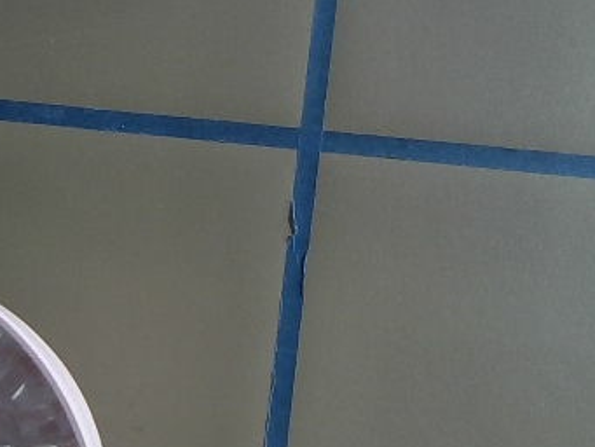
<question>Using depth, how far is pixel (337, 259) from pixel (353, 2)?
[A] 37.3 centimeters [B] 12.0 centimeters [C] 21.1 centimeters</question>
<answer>[B] 12.0 centimeters</answer>
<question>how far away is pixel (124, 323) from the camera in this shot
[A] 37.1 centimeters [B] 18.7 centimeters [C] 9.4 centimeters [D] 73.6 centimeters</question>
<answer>[A] 37.1 centimeters</answer>
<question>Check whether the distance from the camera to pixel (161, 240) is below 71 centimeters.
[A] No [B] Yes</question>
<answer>[B] Yes</answer>
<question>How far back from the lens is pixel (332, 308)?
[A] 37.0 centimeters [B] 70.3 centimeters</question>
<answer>[A] 37.0 centimeters</answer>
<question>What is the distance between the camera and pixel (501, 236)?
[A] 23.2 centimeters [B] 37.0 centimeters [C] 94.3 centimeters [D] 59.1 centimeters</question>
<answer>[B] 37.0 centimeters</answer>
